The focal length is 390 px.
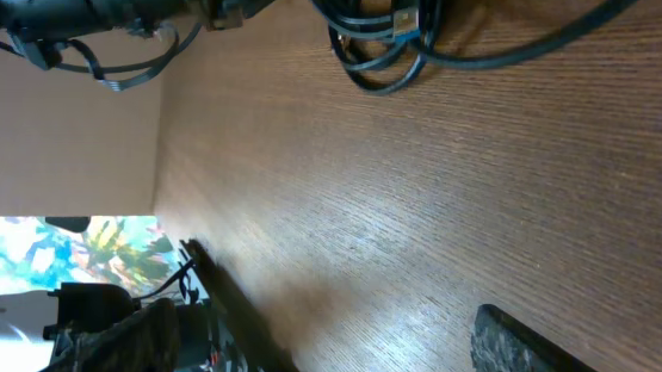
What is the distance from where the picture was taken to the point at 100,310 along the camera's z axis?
339 millimetres

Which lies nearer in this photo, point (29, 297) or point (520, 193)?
point (520, 193)

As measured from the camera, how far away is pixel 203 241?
1.769 feet

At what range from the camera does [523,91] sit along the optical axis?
0.543ft

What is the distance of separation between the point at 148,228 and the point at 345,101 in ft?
7.955

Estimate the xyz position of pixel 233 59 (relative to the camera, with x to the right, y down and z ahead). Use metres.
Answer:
(-0.119, -0.154, 0.465)

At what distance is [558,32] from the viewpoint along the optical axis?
0.500 feet

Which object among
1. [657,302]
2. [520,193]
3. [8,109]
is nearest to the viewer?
[657,302]

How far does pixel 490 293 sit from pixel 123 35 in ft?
2.797

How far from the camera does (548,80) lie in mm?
157

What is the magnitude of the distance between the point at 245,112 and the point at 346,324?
0.856ft

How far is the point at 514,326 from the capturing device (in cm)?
7.9

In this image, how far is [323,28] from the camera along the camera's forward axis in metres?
0.300

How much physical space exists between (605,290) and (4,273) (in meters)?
2.640

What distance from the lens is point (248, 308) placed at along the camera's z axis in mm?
401

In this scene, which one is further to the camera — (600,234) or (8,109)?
(8,109)

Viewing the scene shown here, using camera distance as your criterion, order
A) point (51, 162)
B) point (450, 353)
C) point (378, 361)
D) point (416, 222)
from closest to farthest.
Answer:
point (450, 353) < point (416, 222) < point (378, 361) < point (51, 162)

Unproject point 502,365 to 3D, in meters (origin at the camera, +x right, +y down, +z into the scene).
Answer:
(0.035, 0.037, 0.080)

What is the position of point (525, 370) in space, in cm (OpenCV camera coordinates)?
(3.6, 3.4, 7.2)

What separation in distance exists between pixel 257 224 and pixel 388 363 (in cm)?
20.5

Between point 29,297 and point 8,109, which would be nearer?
point 29,297

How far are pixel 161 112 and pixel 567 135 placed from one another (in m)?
0.820

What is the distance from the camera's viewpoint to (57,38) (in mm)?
229
